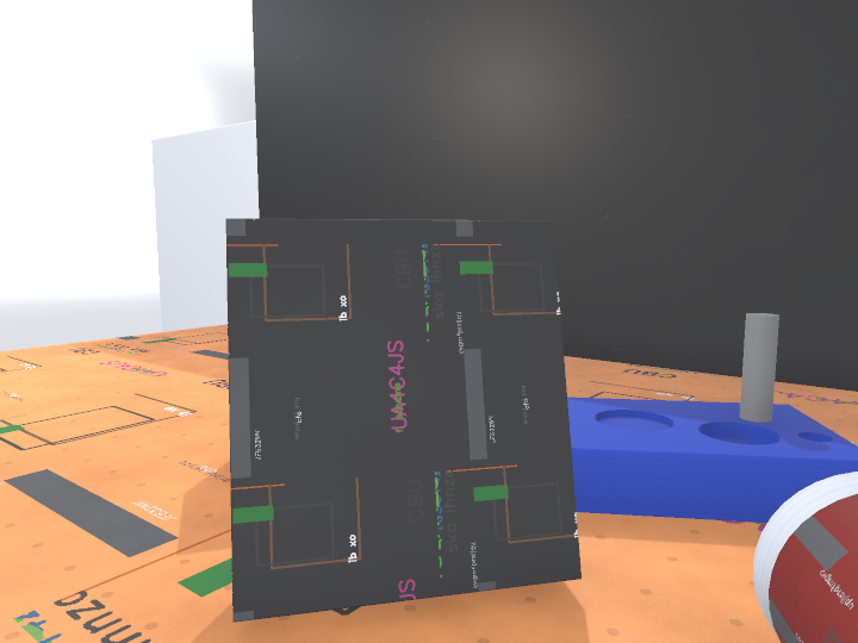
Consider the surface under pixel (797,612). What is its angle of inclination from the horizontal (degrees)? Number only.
83
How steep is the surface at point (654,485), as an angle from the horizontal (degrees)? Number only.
90
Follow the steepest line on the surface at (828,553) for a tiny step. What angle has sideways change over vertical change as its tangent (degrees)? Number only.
39
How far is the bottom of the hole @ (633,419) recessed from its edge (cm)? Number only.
0.5
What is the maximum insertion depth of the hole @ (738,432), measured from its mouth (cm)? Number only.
1.0
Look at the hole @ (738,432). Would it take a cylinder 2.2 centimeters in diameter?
Yes
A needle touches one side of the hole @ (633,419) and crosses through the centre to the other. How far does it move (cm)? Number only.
4.6
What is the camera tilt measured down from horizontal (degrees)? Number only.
7
